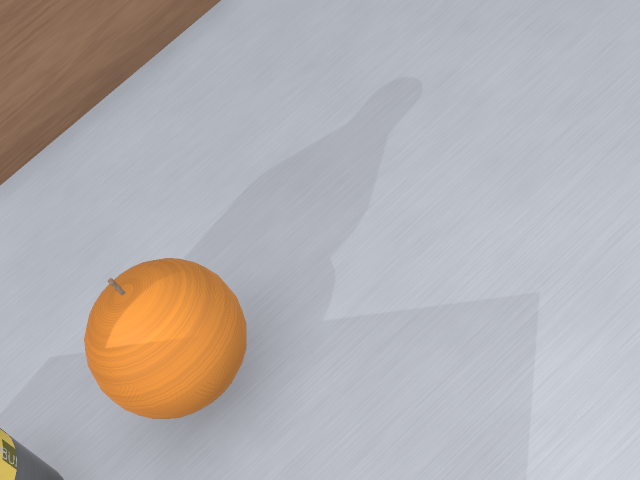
* **estimated depth of point (59,108):** 73.6 centimeters
* **point (336,63) depth:** 61.6 centimeters
* **point (173,318) ↔ point (174,401) distance:** 3.9 centimeters
* **straight-line distance point (631,416) to point (155,355):** 20.2 centimeters
* **depth to point (174,401):** 42.5 centimeters
* **direct distance point (59,108)–point (336,63):** 25.0 centimeters
* **camera range gap point (155,355) over point (631,416):** 6.4 centimeters
* **distance camera to point (173,318):** 41.7 centimeters
